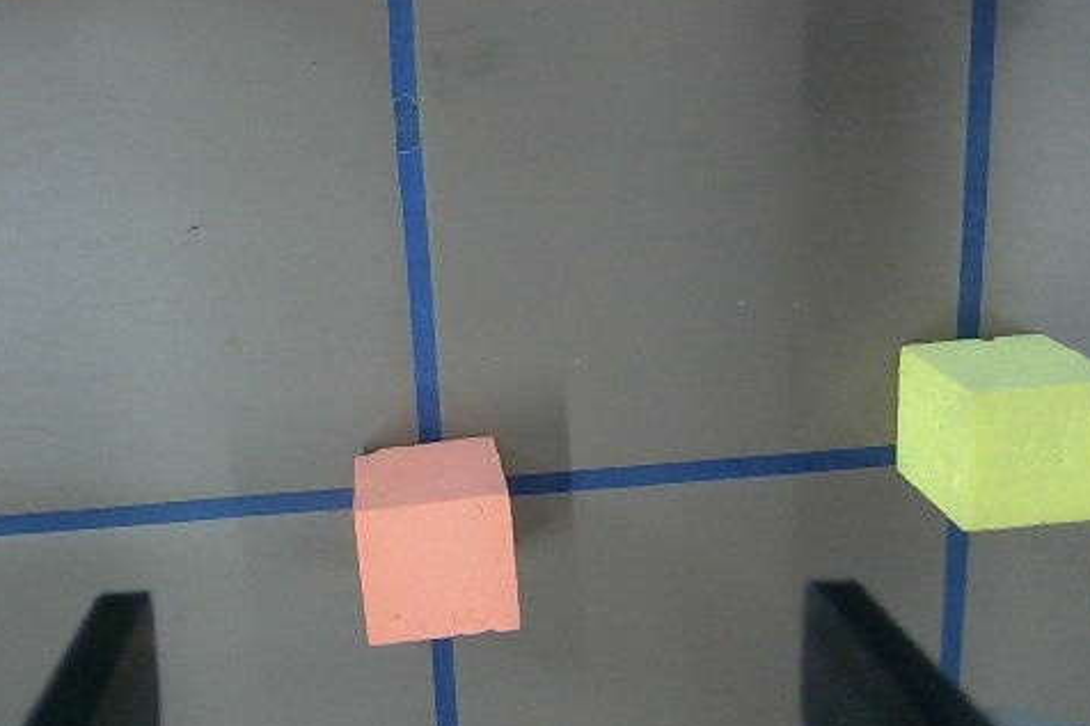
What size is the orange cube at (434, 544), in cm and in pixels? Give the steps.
Physical size ≈ 7.7 cm
Edge pixels: (424, 446), (445, 635)
Size in pixels = √((445 − 424)² + (635 − 446)²) = 190 px
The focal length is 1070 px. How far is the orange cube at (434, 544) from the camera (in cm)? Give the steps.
Depth = focal length × physical size ÷ size in pixels = 1070 × 7.7 ÷ 190 = 43.4 cm
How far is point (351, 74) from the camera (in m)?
0.435
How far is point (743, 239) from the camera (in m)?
0.452
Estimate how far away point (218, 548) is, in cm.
48.2
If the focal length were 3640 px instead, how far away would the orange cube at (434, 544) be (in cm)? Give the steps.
Depth = focal length × physical size ÷ size in pixels = 3640 × 7.7 ÷ 190 = 147.5 cm
